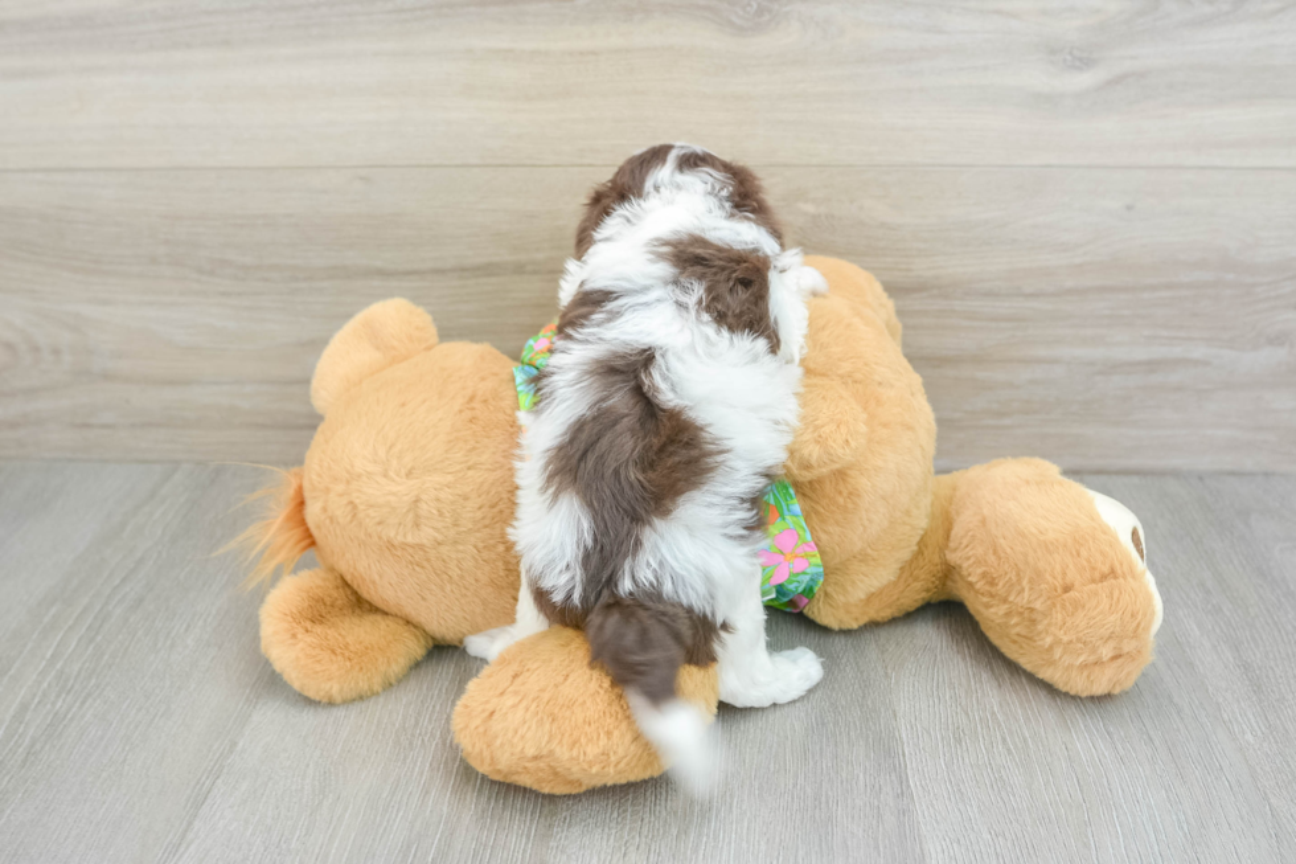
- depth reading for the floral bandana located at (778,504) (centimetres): 57.1
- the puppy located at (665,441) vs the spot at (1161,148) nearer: puppy located at (665,441)
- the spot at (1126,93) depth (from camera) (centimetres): 67.0
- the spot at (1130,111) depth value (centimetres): 67.4
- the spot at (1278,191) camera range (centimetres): 69.2
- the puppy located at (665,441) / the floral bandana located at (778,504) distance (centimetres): 8.8
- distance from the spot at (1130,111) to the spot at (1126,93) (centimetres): 1.1
